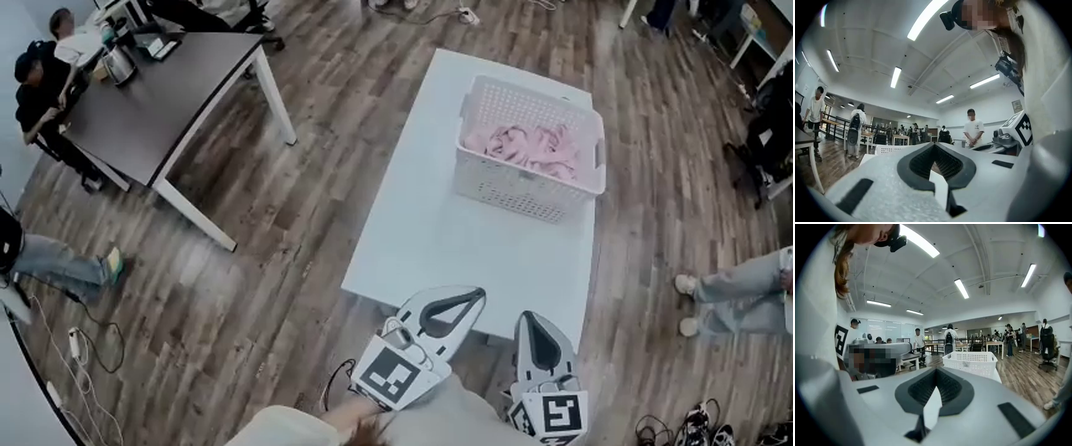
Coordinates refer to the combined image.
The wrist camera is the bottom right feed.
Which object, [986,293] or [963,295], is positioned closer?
[963,295]

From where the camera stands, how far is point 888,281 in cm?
221.5

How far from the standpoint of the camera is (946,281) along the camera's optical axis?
2.65 meters

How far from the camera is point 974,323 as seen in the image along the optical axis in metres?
5.75

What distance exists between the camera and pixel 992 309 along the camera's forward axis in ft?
9.19

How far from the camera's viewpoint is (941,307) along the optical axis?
479.7 cm

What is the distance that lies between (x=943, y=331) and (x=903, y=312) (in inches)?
148.32

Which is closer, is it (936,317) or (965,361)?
(965,361)

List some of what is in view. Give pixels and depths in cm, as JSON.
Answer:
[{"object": "basket", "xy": [970, 362], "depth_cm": 33.7}]

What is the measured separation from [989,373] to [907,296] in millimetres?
4765

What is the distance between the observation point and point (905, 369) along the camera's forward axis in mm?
2170

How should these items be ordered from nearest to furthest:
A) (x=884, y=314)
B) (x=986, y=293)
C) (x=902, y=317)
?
(x=986, y=293) → (x=884, y=314) → (x=902, y=317)

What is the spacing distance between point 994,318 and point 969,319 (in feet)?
11.52

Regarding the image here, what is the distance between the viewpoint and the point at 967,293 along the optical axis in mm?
2186

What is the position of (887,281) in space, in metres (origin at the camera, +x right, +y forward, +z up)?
(-2.303, 2.134, 2.537)

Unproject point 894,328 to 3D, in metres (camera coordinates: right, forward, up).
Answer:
(-2.868, 4.140, 0.442)

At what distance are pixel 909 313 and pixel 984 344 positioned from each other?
20.275ft

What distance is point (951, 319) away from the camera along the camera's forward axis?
4.36m
